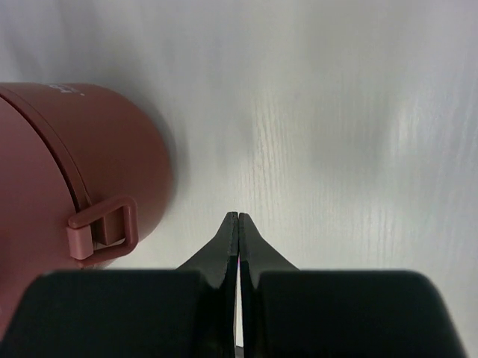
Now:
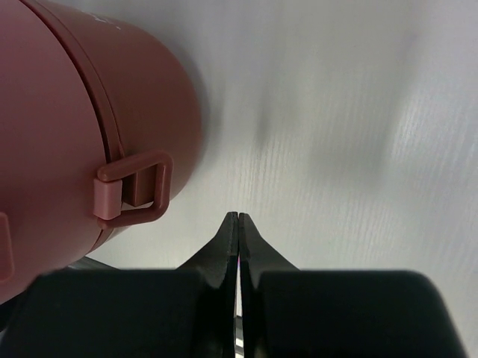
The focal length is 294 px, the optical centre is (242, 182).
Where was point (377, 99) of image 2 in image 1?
[283, 145]
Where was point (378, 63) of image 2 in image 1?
[277, 116]
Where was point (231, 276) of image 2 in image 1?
on the gripper
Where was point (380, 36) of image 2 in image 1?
[273, 96]
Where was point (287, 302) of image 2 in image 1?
on the gripper
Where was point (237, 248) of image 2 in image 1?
on the gripper
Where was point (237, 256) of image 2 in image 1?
on the gripper
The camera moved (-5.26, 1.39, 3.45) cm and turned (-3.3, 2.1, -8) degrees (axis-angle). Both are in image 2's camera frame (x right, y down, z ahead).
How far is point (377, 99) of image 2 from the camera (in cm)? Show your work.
Match in image 1: (283, 145)
Lens distortion: small
Corrected for the turn = (283, 145) rotated by (3.3, -2.1, 8) degrees = (278, 133)
Shift in x = 278 − 377 = -99 px
Pixels from centre = 278 − 242 = 36 px
Depth = (focal length × move right − pixels from centre × move ahead) / shift = (294 × (-5.26) − 36 × 3.45) / (-99) = (-1546.44 − 124.2) / (-99) = -1670.64 / (-99) = 16.9 cm
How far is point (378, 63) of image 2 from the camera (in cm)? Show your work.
Match in image 1: (277, 116)
Lens distortion: small
Corrected for the turn = (277, 116) rotated by (3.3, -2.1, 8) degrees = (277, 103)
Shift in x = 277 − 378 = -101 px
Pixels from centre = 277 − 242 = 35 px
Depth = (focal length × move right − pixels from centre × move ahead) / shift = (294 × (-5.26) − 35 × 3.45) / (-101) = (-1546.44 − 120.75) / (-101) = -1667.19 / (-101) = 16.5 cm
